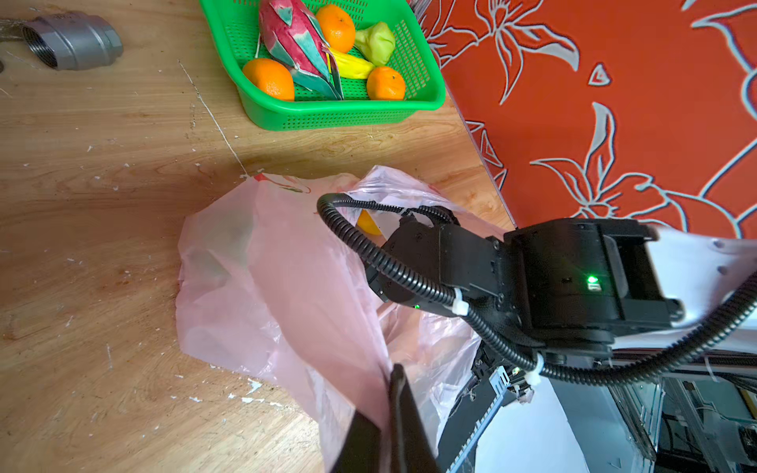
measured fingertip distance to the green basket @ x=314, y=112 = 32 centimeters
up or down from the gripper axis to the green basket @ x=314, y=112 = up
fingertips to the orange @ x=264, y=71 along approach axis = 33 centimeters
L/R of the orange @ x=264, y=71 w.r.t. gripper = left
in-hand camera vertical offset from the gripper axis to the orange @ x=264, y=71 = 10 centimeters up
